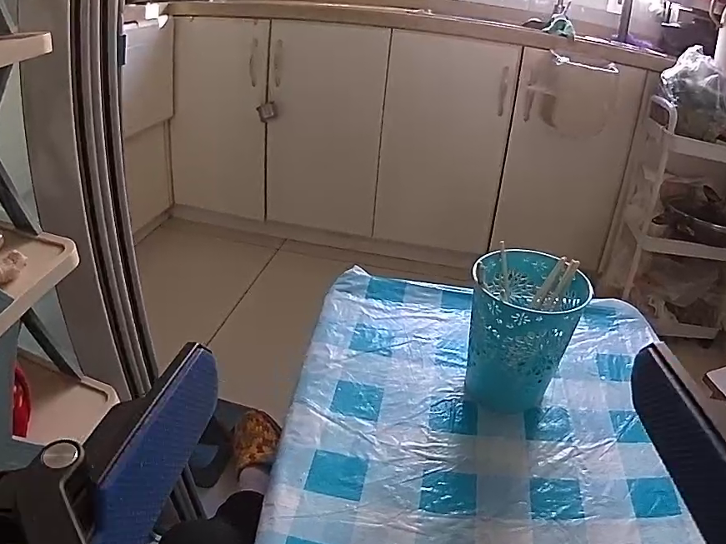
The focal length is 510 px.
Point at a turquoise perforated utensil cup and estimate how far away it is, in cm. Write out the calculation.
Location: (526, 339)
Opposite edges: (470, 327), (572, 335)
Span in the image = √((572 - 470)² + (335 - 327)²) = 102 px
Actual span ≈ 11.2 cm
Distance = focal length · actual span / span in the image = 510 · 11.2 / 102 = 56.0 cm
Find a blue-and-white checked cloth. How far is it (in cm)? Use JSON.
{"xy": [483, 520], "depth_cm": 42.0}
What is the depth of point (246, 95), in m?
1.511
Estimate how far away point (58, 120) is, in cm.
37.4
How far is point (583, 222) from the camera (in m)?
1.542
